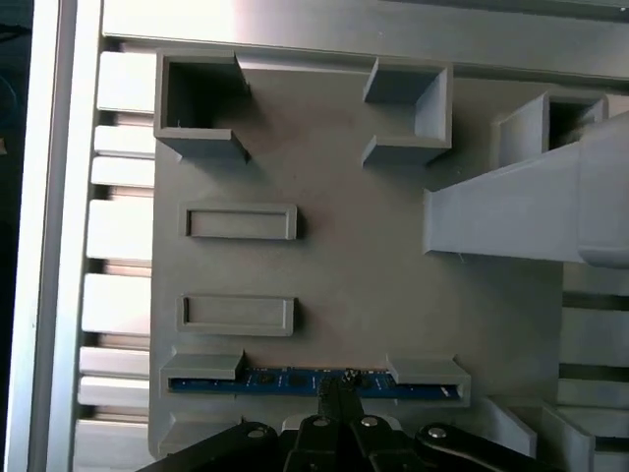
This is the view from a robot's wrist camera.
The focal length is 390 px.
Q1. In three-dimensional space, how far apart are the spot at pixel (133, 209) and the spot at pixel (349, 206)? Answer in centimetres. Format: JSON
A1. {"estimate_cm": 11.5}

Q2. please estimate depth for the spot at pixel (366, 287)
Answer in centimetres. Format: JSON
A2. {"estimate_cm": 20.3}

Q3. the camera and the spot at pixel (82, 252) more than 50 cm apart? Format: JSON
A3. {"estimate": false}

